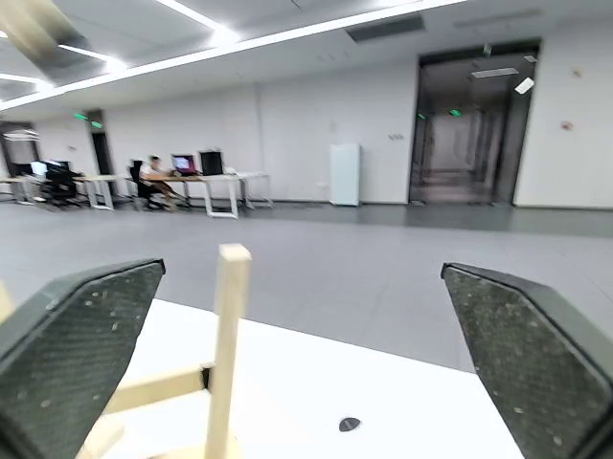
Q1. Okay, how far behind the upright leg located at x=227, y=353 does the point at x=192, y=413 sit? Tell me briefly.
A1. 13.4 centimetres, approximately.

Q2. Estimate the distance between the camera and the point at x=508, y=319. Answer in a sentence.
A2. Its depth is about 6.7 centimetres.

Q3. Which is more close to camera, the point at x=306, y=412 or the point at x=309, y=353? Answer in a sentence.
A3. It looks like the point at x=306, y=412 is nearer.

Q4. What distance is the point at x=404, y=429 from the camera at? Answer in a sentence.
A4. Its depth is about 33.3 centimetres.

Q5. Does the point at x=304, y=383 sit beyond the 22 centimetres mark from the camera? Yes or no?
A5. yes

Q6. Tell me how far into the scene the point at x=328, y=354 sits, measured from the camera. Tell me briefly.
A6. Roughly 45.7 centimetres from the viewpoint.

